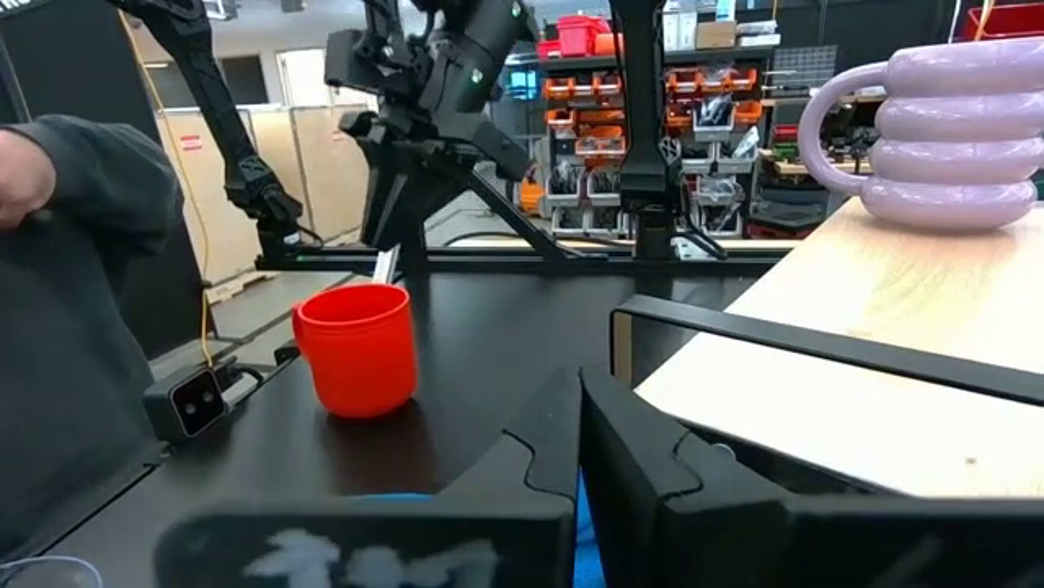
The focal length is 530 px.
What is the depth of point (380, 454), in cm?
38.6
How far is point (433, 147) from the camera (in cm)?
37.8
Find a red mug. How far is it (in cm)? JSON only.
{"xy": [353, 325], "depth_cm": 38.8}
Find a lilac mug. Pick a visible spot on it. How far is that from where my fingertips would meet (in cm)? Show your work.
Where the fingertips would meet: pixel (574, 384), depth ≈ 10.9 cm
Lilac mug: pixel (958, 149), depth ≈ 30.0 cm
Forward = object depth - fingertip depth = 30.0 - 10.9 = 19.1 cm
Right of the fingertips ≈ 24.0 cm
Down from the fingertips ≈ -10.2 cm
Distance = sqrt(forward^2 + right^2 + down^2) = sqrt(19.1^2 + 24.0^2 + (-10.2)^2) = 32.3 cm
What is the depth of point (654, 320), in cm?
14.9
